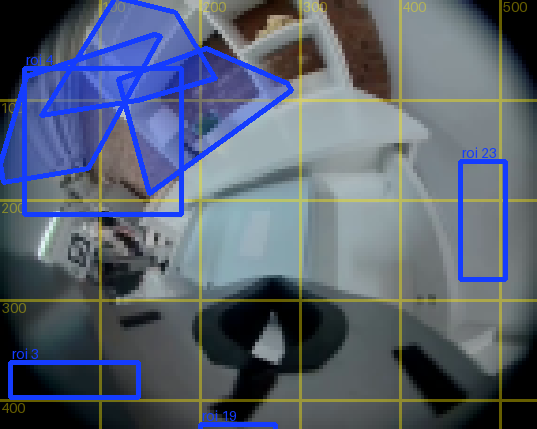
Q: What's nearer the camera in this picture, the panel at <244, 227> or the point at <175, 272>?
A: The panel at <244, 227>
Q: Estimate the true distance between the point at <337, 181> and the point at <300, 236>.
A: 14 centimetres
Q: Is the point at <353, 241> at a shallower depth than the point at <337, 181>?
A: Yes
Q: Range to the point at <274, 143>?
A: 24 centimetres
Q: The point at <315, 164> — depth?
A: 23 centimetres
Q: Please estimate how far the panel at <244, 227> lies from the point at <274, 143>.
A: 18 centimetres
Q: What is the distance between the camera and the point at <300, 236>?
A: 18 centimetres
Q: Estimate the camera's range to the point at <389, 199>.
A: 18 centimetres
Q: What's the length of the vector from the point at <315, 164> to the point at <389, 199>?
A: 15 centimetres
